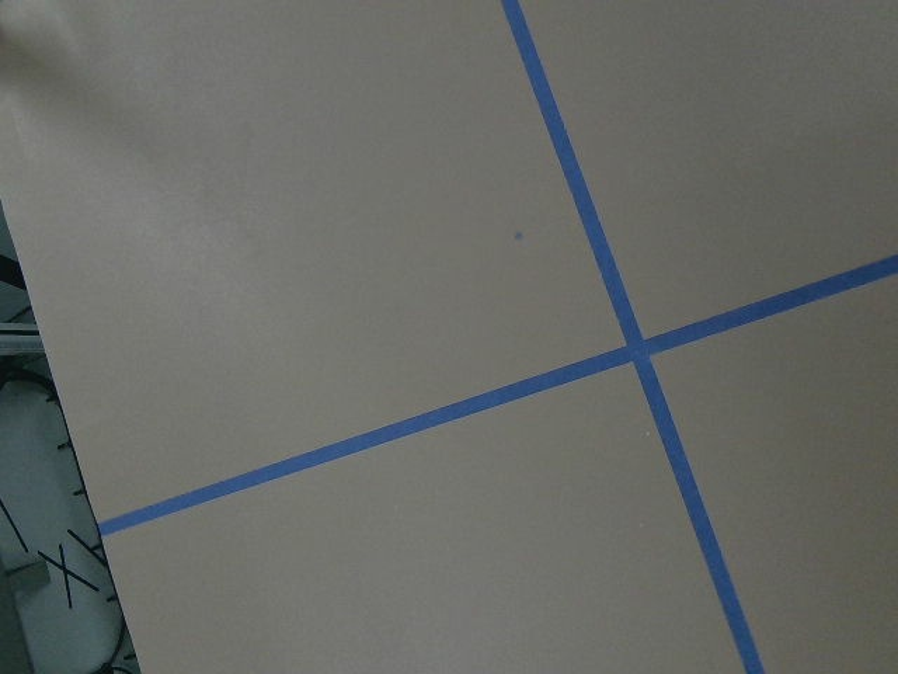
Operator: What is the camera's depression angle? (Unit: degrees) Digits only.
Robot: 78
